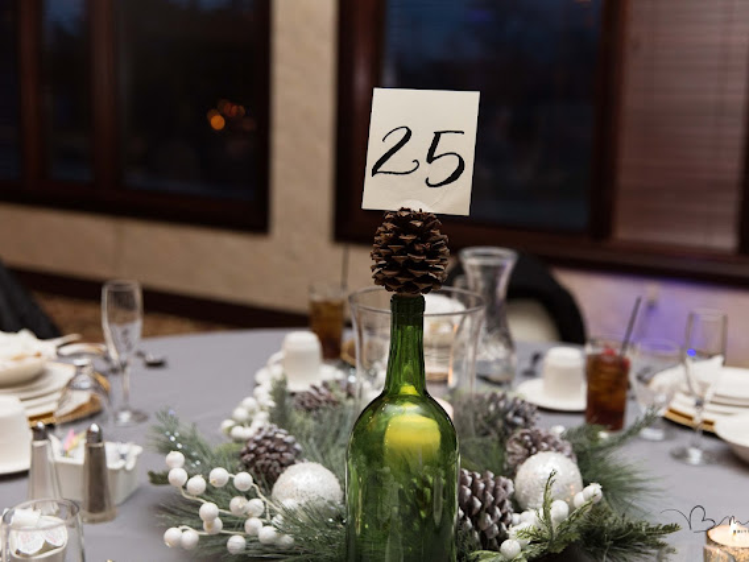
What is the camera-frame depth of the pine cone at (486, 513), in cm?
95.0
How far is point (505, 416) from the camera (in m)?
1.241
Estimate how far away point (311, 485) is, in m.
1.016
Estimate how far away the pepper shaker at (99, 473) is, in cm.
111.5
